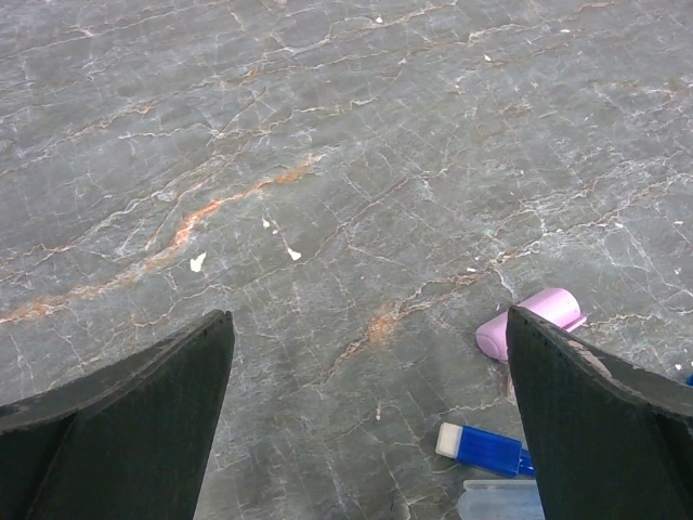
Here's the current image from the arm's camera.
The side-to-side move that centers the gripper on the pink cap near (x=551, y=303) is 74 mm to the right.
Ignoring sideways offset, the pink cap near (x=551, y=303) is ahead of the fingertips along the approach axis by 27 mm.
